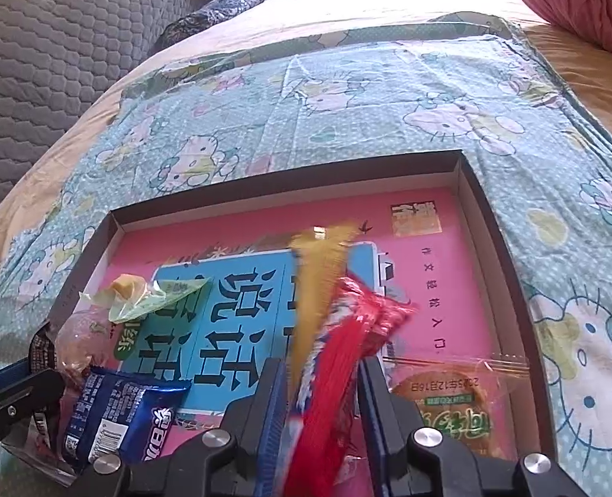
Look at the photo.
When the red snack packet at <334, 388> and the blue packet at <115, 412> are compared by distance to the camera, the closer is the red snack packet.
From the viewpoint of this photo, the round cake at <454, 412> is twelve centimetres away.
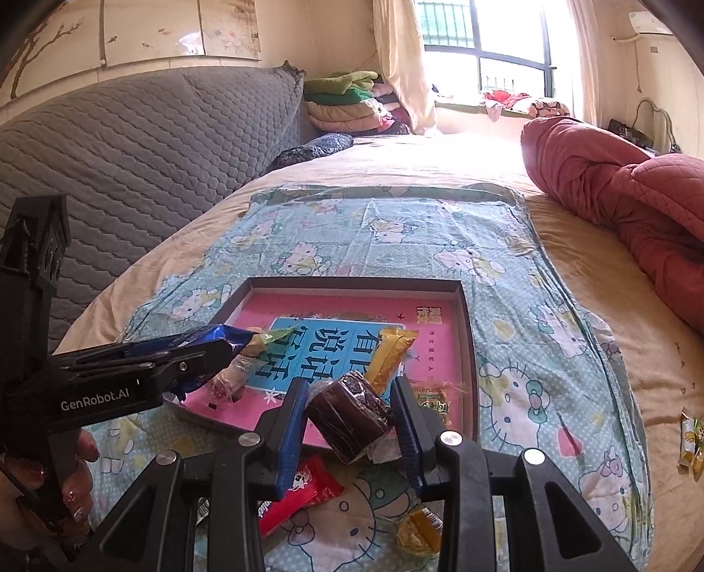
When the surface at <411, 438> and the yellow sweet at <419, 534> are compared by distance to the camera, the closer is the surface at <411, 438>.
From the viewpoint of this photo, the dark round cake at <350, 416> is nine centimetres away.
